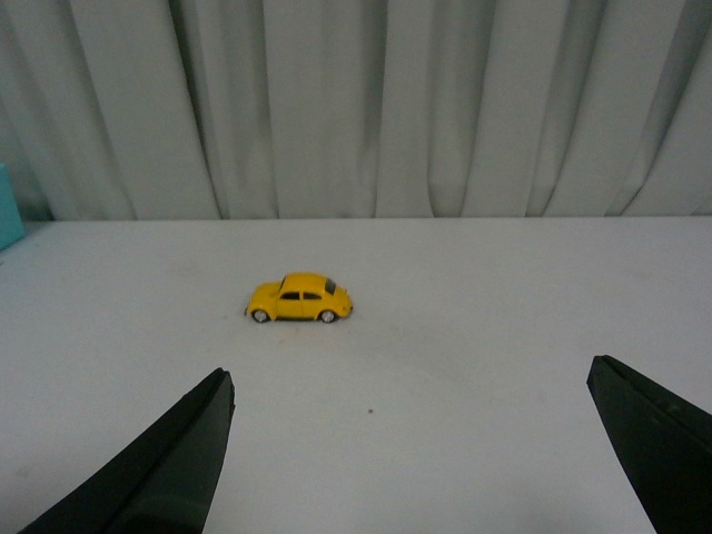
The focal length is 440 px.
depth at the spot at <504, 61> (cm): 54.3
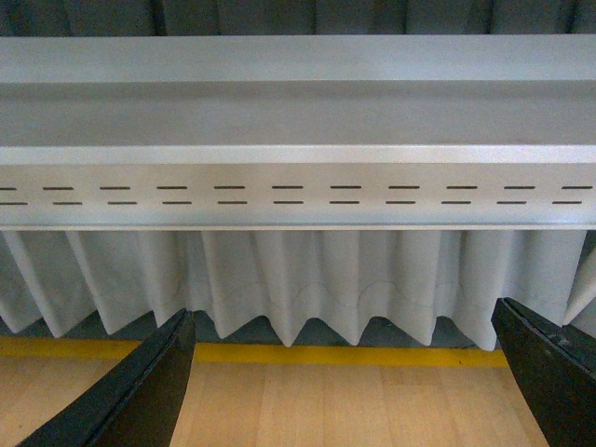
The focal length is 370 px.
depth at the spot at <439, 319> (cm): 80.9
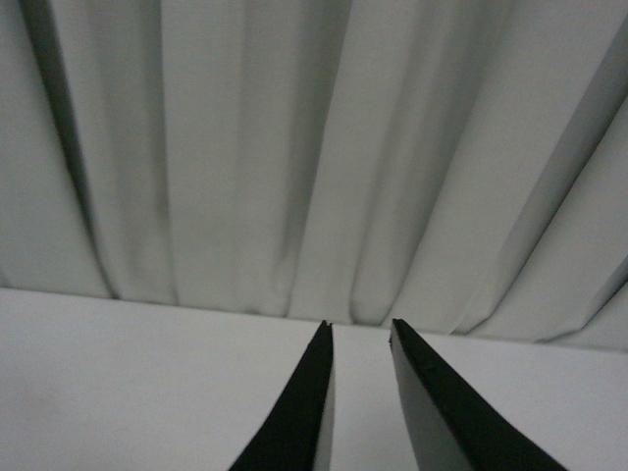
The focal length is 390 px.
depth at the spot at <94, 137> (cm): 34.6
